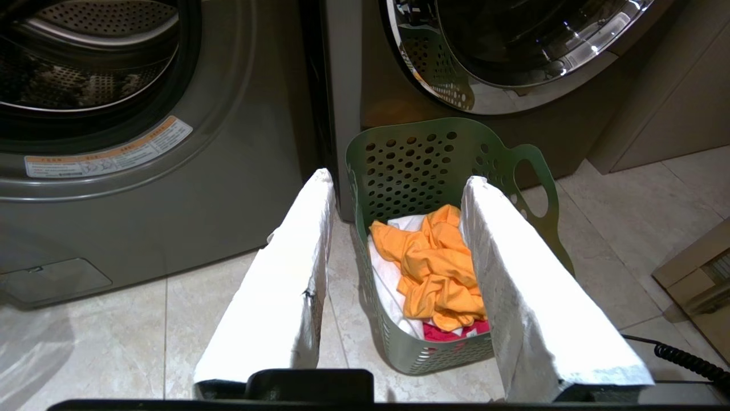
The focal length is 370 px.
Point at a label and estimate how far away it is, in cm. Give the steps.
Location: (107, 161)
Opposite edges: (28, 175), (192, 130)
Span in pixels = √((192 − 28)² + (175 − 130)²) = 170 px
True span ≈ 24.5 cm
Distance = focal length × true span / span in pixels = 370 × 24.5 / 170 = 53.3 cm
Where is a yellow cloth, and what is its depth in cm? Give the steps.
Location: (429, 253)
Opposite edges: (418, 231), (443, 330)
Span in pixels = √((443 − 418)² + (330 − 231)²) = 102 px
True span ≈ 18.5 cm
Distance = focal length × true span / span in pixels = 370 × 18.5 / 102 = 67.1 cm
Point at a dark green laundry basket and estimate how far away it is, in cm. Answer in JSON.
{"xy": [414, 160], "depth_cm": 72.3}
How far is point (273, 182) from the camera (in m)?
0.698
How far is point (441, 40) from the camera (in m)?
0.540
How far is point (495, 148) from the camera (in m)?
0.648
